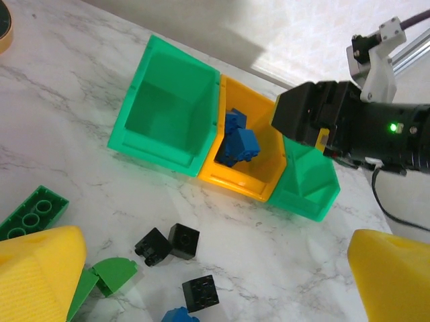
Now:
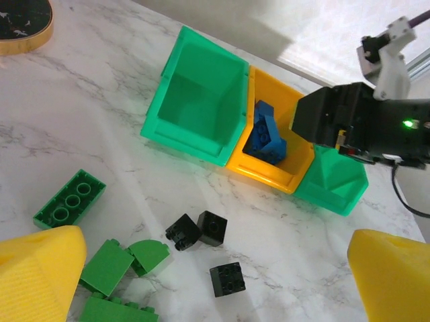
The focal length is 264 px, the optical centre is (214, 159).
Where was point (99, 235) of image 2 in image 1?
hidden
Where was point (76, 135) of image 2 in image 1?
[38, 149]
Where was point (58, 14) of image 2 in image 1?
[19, 21]
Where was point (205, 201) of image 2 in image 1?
[177, 213]
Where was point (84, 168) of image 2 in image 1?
[45, 183]
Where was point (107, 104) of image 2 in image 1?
[72, 115]
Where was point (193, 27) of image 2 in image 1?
[164, 35]
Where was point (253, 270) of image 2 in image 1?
[228, 282]
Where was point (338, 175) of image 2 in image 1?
[311, 181]
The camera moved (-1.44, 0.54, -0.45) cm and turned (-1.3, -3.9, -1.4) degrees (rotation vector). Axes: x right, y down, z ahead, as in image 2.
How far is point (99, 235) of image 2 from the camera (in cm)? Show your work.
In image 1: hidden, so can't triangulate
Depth ≈ 27.1 cm
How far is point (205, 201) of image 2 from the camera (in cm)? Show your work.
In image 1: (177, 213)
Lens distortion: small
With the camera's turn undone = (177, 213) rotated by (1.3, 3.9, 1.4) degrees = (194, 206)
Disparity in x = 194 − 205 = -11 px
Pixels from centre = 194 − 214 = -20 px
Depth = (focal length × move right − pixels from centre × move ahead) / disparity = (264 × (-1.44) − (-20) × (-0.45)) / (-11) = (-380.16 − 9) / (-11) = -389.16 / (-11) = 35.4 cm
